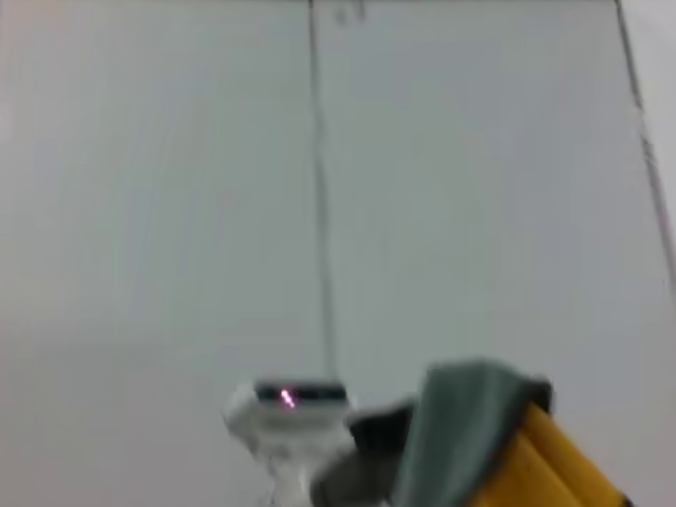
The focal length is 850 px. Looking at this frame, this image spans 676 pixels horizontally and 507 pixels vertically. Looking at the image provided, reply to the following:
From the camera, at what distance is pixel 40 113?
0.979 meters

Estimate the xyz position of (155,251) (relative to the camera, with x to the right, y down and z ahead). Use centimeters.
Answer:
(-20.0, -0.2, 93.2)

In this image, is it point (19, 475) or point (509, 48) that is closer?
point (19, 475)

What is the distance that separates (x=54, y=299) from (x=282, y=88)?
35.6 centimetres

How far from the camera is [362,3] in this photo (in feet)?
3.474

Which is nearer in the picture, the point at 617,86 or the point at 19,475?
the point at 19,475

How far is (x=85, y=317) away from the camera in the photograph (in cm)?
90.2

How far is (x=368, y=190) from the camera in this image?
0.972 m

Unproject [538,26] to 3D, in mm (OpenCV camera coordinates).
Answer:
(245, -278, 1058)

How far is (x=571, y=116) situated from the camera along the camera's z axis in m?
1.019

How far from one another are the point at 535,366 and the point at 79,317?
487 mm

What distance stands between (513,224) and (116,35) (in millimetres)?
518

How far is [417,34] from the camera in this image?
41.13 inches

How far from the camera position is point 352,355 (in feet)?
2.971

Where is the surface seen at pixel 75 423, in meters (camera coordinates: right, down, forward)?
(-0.267, 0.173, 0.864)

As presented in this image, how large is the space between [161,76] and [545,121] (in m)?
0.455

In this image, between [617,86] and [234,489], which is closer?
[234,489]

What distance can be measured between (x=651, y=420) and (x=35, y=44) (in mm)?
808

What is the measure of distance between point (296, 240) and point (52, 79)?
347mm

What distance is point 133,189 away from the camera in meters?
0.954

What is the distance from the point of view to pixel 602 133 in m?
1.013
